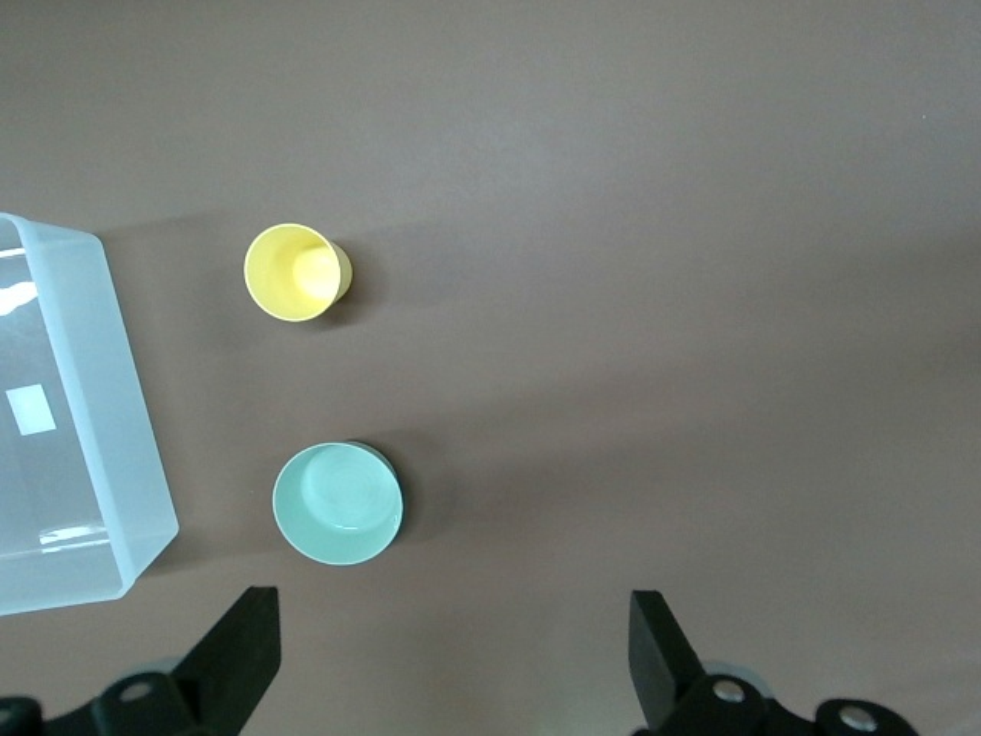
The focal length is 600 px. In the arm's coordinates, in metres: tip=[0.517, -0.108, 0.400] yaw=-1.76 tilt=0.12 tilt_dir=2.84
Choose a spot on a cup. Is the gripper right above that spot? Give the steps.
Cup: pixel (298, 272)
Going straight down, the gripper lands at: (490, 350)
Gap right in the picture ≈ -0.176 m
Gap up in the picture ≈ 0.077 m
Picture right, in the arm's axes = (cos(yaw), sin(yaw)) = (cos(-1.76), sin(-1.76)) = (-0.188, -0.982)
Picture up, in the arm's axes = (-sin(yaw), cos(yaw)) = (0.982, -0.188)
Move = gap right · picture right + gap up · picture up = -0.176 · (-0.188, -0.982) + 0.077 · (0.982, -0.188) = (0.109, 0.158) m
Target = tip + move = (0.517, -0.108) + (0.109, 0.158) = (0.626, 0.050) m
Length of the move = √(0.109² + 0.158²) = 0.192 m
Lined up (within 0.02 m)? 0.192 ≥ 0.02, so no
